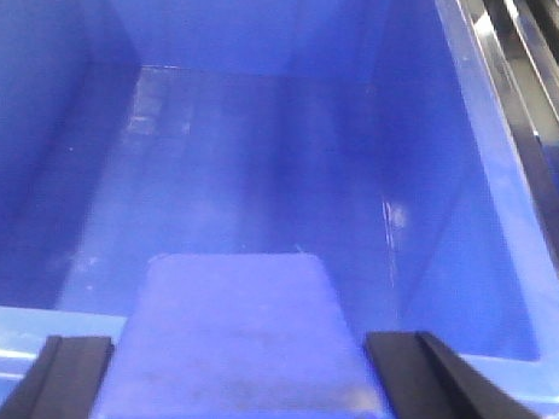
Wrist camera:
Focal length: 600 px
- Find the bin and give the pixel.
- (x=530, y=353)
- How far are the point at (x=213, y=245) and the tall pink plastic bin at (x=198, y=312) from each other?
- I can't tell, because I don't see any tall pink plastic bin.
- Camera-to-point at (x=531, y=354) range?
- By my estimate, the point at (x=531, y=354) is 25 cm from the camera.
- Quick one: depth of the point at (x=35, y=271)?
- The point at (x=35, y=271) lies at roughly 45 cm from the camera.
